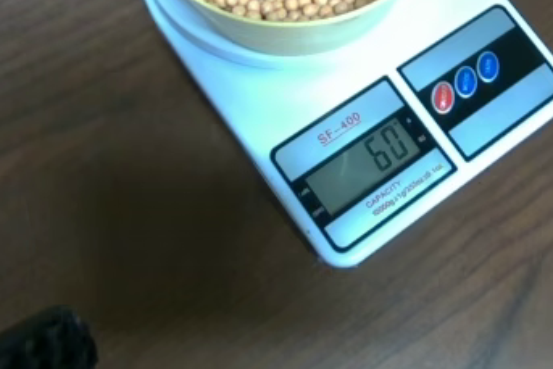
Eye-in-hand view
- For the display seen at column 384, row 150 to reach the location of the scale seen at column 370, row 123, what distances along the camera's left/right, up/down and forward/back are needed?
- 0.6 cm to the left, 1.3 cm up and 0.2 cm forward
- Is the display seen at column 384, row 150 narrow enough to go between the gripper's fingers at their full opening of 0.85 cm?
A) Yes
B) No
- B) No
